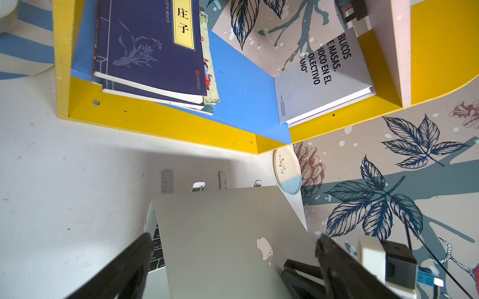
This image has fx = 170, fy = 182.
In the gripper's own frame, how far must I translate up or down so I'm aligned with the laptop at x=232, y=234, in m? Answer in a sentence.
The up/down move of the end effector in its own frame that lines it up with the laptop at x=232, y=234 is 0.13 m down.
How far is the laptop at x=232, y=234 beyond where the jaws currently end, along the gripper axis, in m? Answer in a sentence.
Along the gripper's pointing direction, the laptop at x=232, y=234 lies ahead of the fingertips by 0.10 m.
